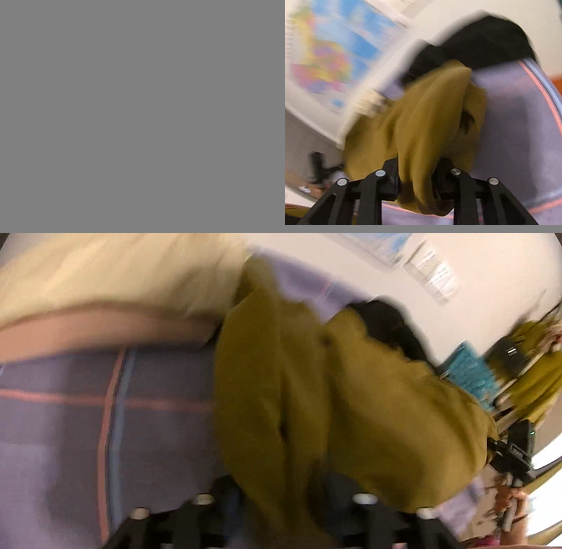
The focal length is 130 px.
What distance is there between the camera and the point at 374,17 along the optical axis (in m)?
0.326

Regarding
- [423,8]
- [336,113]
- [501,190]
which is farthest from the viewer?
[336,113]

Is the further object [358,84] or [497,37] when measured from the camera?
[358,84]

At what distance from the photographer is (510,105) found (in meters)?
0.137

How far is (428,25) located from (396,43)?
0.444 feet

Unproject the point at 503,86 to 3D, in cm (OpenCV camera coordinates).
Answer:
(11.7, -3.8, 15.8)

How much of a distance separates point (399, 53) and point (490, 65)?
1.172 ft

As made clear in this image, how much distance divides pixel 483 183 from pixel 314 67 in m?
0.853

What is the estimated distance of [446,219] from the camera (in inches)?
4.86

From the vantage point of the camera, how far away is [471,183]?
63mm

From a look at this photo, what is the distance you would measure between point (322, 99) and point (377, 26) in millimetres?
764

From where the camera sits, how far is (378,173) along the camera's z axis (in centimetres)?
7.3

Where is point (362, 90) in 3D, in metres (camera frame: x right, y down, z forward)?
(-0.333, -0.122, 0.638)

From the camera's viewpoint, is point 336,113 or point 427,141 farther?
point 336,113

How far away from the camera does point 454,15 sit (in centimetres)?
30.4

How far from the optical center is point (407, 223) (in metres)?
0.147

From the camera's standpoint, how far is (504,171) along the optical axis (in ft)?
0.342

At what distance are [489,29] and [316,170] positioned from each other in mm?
633

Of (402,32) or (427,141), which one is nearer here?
(427,141)

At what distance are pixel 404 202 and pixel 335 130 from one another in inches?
60.20

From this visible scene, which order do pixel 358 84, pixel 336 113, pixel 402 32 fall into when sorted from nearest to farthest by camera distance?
pixel 402 32
pixel 358 84
pixel 336 113

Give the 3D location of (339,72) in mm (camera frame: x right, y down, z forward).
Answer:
(-431, -213, 537)

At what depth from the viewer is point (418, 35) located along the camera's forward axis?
14.98 inches
